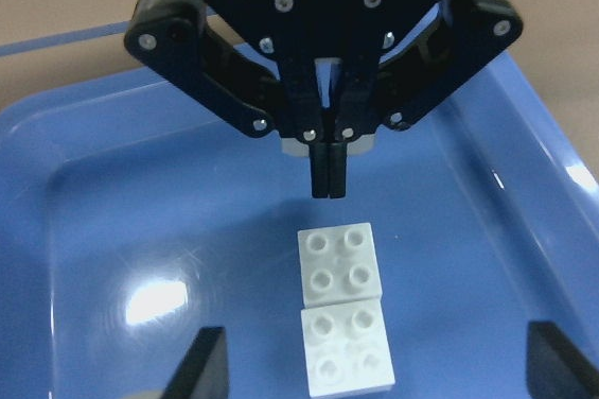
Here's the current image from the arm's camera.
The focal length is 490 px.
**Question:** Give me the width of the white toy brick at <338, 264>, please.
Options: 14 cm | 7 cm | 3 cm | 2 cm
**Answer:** 3 cm

